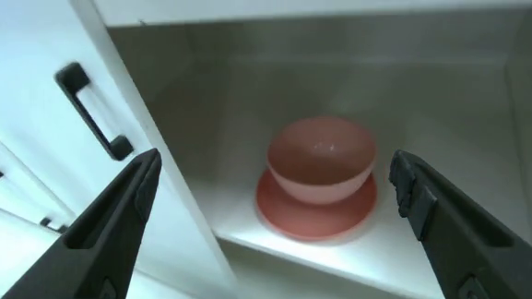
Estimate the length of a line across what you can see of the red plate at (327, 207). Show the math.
Actual size ≈ 14.5 cm
Endpoints: (258, 204), (372, 209)
Size in pixels = √((372 − 258)² + (209 − 204)²) = 114 px
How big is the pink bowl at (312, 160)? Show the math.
Actual size ≈ 12.8 cm
Endpoints: (267, 160), (373, 160)
Size in pixels = 373 − 267 = 106 px
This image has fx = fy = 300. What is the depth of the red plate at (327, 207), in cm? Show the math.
Depth = focal length × actual size / size in pixels = 300 × 14.5 / 114 = 38.2 cm
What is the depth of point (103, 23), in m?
0.22
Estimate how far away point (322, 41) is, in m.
0.65
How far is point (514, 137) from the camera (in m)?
0.40
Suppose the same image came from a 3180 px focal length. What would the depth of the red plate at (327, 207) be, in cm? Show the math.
Depth = focal length × actual size / size in pixels = 3180 × 14.5 / 114 = 404.5 cm
